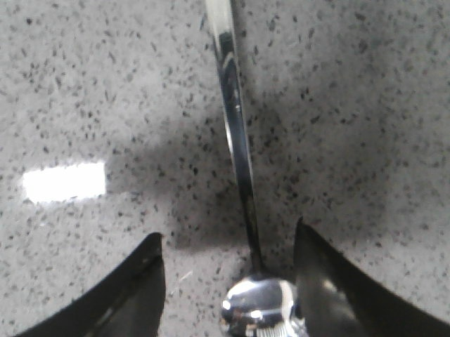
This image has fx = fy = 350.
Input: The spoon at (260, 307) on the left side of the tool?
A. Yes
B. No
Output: B
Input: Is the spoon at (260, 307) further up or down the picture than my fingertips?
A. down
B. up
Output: A
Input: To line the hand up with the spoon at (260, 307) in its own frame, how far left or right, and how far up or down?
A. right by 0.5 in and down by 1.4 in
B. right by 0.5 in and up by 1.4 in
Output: A
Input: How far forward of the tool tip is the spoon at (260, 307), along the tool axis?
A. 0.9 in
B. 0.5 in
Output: B
